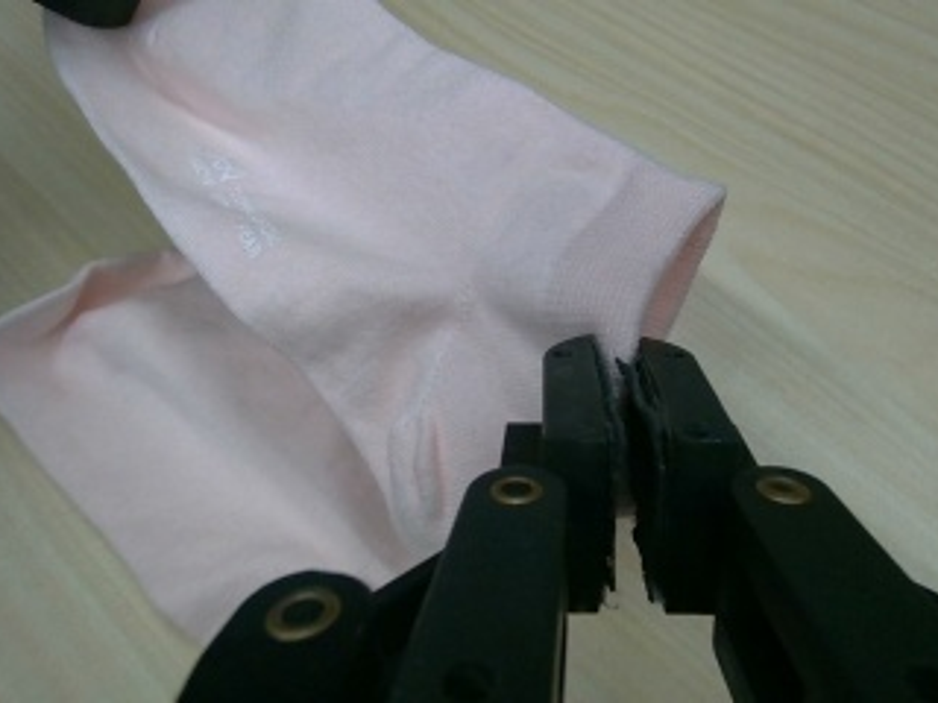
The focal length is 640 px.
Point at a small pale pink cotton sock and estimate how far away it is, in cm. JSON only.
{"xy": [265, 385], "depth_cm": 18.7}
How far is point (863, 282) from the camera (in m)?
0.200
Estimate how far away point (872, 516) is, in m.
0.175
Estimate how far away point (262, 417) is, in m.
0.183
